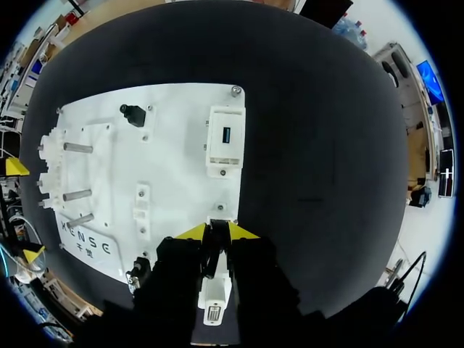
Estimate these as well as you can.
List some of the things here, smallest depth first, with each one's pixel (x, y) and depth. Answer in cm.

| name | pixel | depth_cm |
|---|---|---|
| black connector | [135, 115] | 10.5 |
| white rectangular socket | [226, 128] | 11.5 |
| white plastic bracket | [146, 132] | 13.3 |
| white plastic bracket | [141, 209] | 13.4 |
| white mounting board | [166, 156] | 13.5 |

